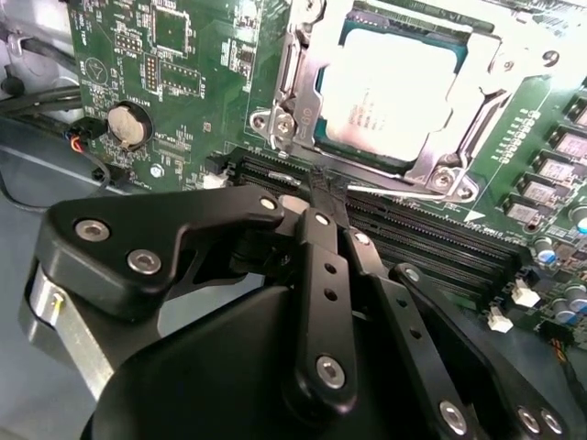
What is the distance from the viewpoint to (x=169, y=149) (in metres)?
0.187

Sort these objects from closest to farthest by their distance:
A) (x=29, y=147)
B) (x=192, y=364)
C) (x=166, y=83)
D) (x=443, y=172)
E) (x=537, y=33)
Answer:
(x=192, y=364) → (x=537, y=33) → (x=443, y=172) → (x=166, y=83) → (x=29, y=147)

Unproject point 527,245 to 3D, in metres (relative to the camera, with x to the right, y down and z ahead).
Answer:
(0.104, 0.012, 0.159)

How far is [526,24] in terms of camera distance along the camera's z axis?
0.376ft

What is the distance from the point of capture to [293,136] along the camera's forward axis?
156 mm

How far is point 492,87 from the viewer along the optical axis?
0.413 feet

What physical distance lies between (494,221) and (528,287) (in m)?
0.032

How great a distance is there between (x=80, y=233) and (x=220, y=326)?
0.032m

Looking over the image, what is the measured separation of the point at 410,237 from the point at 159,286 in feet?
0.435

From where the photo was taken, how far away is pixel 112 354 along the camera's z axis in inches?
2.46

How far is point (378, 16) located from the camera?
0.400ft

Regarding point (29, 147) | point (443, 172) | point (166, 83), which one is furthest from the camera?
point (29, 147)

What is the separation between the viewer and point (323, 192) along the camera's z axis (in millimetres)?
142

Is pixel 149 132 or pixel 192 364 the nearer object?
pixel 192 364

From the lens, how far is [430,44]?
0.120 m

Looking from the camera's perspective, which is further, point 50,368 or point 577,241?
point 577,241

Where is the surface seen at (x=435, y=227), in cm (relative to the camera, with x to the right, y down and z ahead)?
(6.5, 0.4, 16.6)

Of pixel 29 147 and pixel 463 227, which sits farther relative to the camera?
pixel 29 147

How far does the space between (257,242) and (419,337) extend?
0.051 metres

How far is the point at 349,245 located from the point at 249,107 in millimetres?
80

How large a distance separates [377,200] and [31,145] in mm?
206

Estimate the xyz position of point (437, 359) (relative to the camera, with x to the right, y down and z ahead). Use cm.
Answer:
(3.2, 3.1, 7.8)

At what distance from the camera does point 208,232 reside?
92 mm
